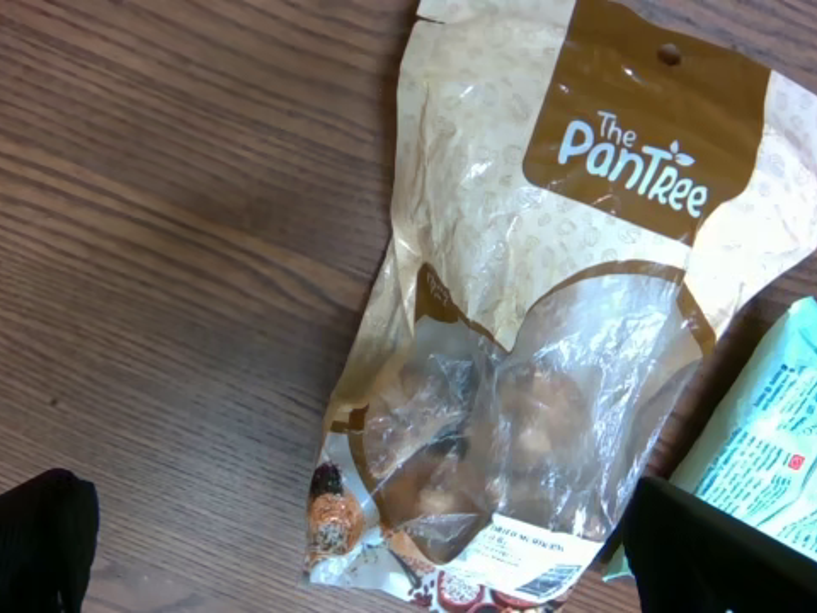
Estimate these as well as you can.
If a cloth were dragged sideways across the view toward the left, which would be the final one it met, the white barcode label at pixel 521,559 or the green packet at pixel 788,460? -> the white barcode label
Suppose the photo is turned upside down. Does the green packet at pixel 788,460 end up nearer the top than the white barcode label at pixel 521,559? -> no
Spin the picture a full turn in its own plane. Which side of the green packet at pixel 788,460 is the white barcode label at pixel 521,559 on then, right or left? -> left
